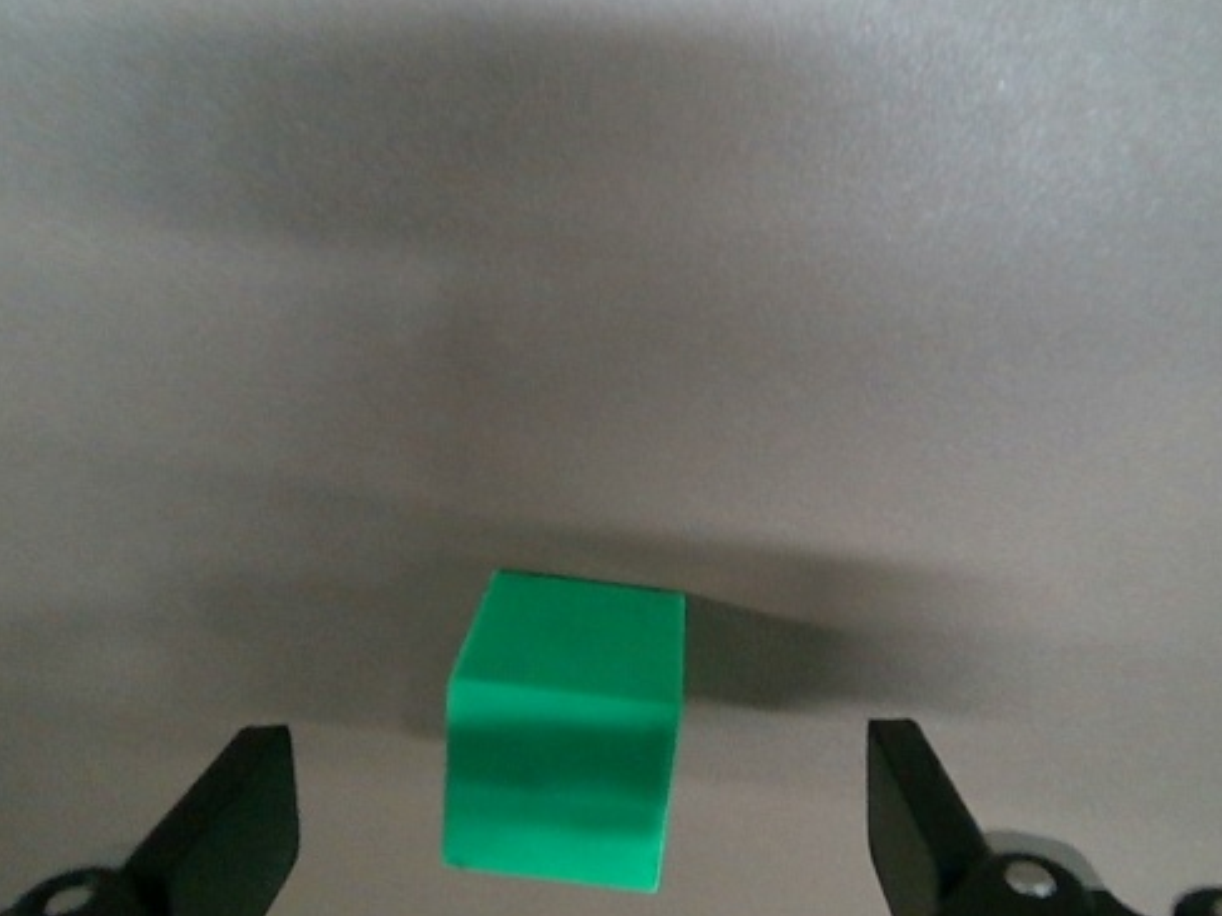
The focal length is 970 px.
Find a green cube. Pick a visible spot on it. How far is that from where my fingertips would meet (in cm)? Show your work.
Where the fingertips would meet: at (582, 739), depth ≈ 16.4 cm
Green cube: at (565, 706), depth ≈ 14.6 cm
Forward = object depth - fingertip depth = 14.6 - 16.4 = -1.8 cm
Right of the fingertips ≈ -0.1 cm
Down from the fingertips ≈ -1.1 cm
Straight-line distance = √(forward² + right² + down²) = √((-1.8)² + (-0.1)² + (-1.1)²) = 2.1 cm
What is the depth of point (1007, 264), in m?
0.157
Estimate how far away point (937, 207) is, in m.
0.155
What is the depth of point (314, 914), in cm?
20.5
